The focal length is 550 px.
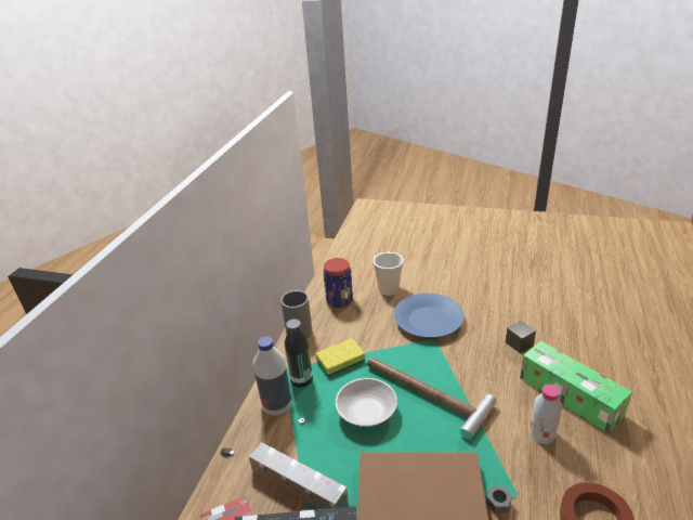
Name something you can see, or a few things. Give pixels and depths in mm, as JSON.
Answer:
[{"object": "hammer", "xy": [441, 398], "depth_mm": 1163}, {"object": "plate", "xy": [429, 314], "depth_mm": 1424}, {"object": "bottle", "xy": [298, 355], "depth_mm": 1190}]

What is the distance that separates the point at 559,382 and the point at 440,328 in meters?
0.325

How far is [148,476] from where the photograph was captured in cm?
125.3

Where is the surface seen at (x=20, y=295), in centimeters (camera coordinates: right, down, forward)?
(-136.6, 14.7, 229.6)

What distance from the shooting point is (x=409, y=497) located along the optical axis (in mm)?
967

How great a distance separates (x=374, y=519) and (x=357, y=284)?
72.8cm

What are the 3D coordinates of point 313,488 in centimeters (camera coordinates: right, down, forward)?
(-5.9, 40.7, 97.9)

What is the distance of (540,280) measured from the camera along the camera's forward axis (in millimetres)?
1526

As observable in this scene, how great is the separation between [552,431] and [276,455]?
533 millimetres

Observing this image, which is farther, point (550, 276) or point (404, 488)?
point (550, 276)

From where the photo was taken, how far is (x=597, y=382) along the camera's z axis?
1.110 metres

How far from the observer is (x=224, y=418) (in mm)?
1599

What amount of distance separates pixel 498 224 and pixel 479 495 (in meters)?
1.015

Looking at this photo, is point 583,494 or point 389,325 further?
point 389,325

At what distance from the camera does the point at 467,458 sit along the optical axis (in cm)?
102.6

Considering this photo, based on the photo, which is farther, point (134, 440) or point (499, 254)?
point (499, 254)

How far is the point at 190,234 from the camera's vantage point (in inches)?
51.94

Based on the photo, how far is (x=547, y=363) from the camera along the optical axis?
1163mm
